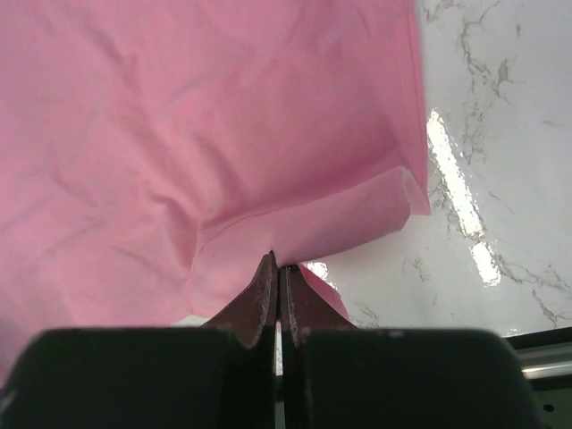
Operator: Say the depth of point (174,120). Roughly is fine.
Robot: approximately 0.27 metres
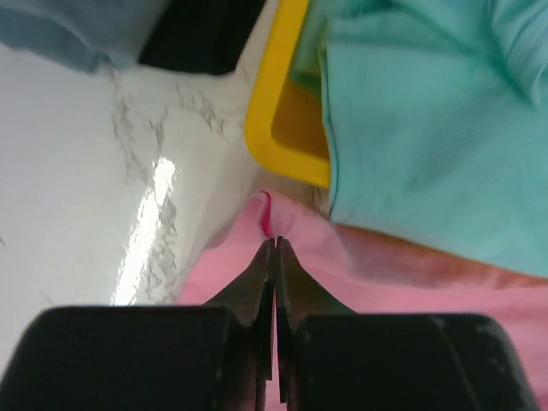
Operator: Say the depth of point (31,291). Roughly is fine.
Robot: approximately 0.21 metres
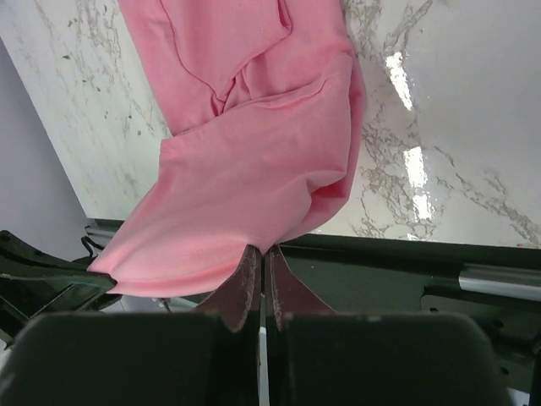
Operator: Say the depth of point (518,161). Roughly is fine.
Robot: approximately 0.18 metres
